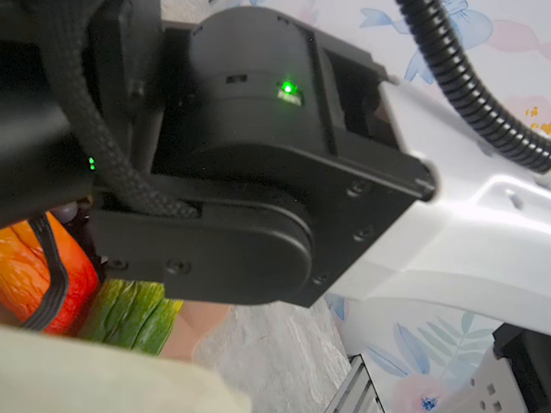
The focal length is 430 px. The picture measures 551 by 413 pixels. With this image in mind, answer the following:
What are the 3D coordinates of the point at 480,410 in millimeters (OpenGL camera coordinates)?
(148, -139, -333)

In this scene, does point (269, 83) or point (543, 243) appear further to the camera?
point (543, 243)

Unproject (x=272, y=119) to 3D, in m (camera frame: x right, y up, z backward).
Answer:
(-0.001, 0.018, -0.096)

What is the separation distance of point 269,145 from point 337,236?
1.22 inches

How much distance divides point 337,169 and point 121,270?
0.189ft

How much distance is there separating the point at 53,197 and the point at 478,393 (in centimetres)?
33.4

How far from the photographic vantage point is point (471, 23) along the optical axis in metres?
0.700

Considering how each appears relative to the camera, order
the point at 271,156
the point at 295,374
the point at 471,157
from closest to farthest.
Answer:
the point at 271,156 → the point at 471,157 → the point at 295,374

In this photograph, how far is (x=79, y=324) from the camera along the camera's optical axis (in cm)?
22.9

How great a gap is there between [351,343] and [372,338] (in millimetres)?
40

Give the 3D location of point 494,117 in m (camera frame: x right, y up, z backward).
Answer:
(0.059, 0.023, -0.122)

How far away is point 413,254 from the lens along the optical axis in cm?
11.9

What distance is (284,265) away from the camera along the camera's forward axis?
0.104m

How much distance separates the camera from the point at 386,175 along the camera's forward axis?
101 millimetres

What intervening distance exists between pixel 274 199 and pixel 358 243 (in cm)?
2.9

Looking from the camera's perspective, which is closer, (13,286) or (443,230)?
(443,230)

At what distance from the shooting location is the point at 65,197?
4.76 inches

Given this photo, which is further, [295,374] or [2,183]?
[295,374]

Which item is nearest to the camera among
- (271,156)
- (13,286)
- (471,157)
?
(271,156)

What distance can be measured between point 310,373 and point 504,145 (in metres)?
0.540

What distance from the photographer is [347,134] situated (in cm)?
10.3

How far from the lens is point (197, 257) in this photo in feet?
0.329

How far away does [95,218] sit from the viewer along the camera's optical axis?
0.090 m
